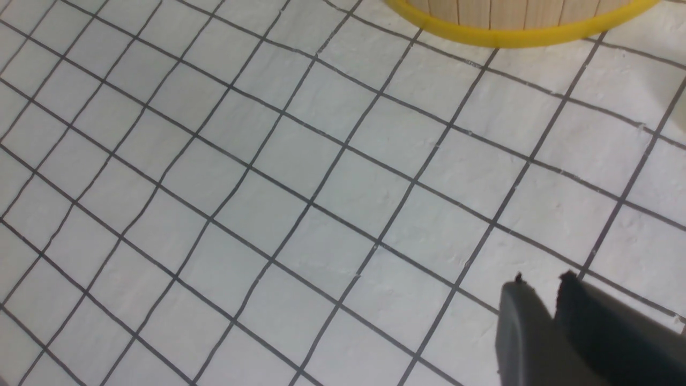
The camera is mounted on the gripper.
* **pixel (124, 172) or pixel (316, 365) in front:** Pixel (316, 365).
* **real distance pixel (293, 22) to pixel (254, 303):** 19.1 cm.
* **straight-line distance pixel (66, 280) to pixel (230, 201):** 11.9 cm.
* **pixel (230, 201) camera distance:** 30.3 cm.
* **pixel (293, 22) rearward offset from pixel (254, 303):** 5.7 cm.
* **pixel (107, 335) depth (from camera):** 29.5 cm.
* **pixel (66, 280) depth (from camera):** 31.4 cm.
